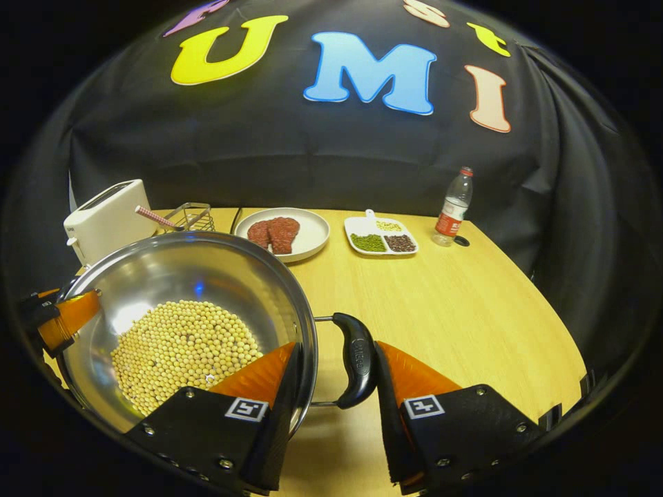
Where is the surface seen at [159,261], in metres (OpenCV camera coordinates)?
(-0.204, 0.016, 0.206)

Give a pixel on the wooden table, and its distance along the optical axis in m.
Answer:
(460, 304), 0.345 m

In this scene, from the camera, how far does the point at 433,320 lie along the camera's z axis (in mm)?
314

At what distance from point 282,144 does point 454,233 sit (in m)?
0.509

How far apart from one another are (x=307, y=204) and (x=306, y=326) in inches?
20.79

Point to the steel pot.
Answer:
(184,324)

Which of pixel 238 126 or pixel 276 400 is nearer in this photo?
pixel 276 400

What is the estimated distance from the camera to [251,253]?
0.646 feet

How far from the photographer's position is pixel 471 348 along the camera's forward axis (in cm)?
26.1

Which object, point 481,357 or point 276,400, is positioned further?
point 481,357

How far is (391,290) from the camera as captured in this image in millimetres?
372

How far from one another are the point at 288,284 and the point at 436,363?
24.5 centimetres

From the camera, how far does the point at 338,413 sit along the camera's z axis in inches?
7.16

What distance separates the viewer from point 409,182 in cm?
59.0

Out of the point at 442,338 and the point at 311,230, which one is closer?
the point at 442,338

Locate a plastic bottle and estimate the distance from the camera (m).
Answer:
(454, 206), 0.454 m

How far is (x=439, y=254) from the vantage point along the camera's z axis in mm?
482

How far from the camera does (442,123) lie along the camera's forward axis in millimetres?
473

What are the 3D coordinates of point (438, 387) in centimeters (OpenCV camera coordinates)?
(4.9, 7.2, 7.3)

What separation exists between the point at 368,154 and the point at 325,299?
438 mm
